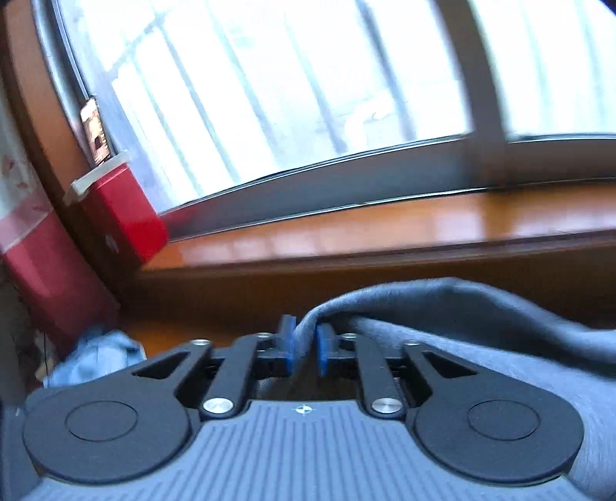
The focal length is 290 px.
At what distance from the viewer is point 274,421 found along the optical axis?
0.053 meters

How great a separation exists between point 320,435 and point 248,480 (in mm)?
17

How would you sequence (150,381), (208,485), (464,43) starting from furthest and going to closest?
(464,43) → (150,381) → (208,485)

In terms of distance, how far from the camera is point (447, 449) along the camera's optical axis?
0.043 m

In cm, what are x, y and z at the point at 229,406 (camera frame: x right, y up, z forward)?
(-1.9, -3.2, 5.7)

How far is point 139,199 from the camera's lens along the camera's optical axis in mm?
465

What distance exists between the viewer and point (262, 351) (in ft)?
0.311

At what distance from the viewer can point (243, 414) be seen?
0.181 ft

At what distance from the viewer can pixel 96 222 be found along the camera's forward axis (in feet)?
1.429

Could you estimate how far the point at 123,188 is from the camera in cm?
43.4

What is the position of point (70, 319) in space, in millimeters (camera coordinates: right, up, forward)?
(-550, -121, 464)

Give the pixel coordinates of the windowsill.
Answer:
(385, 235)

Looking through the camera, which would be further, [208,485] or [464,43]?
[464,43]

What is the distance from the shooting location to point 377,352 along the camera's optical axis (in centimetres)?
8.7

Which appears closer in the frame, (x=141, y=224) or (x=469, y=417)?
(x=469, y=417)

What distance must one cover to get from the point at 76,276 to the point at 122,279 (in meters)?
0.142

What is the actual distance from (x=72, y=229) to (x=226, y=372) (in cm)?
62.7

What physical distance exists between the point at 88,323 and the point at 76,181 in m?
0.330
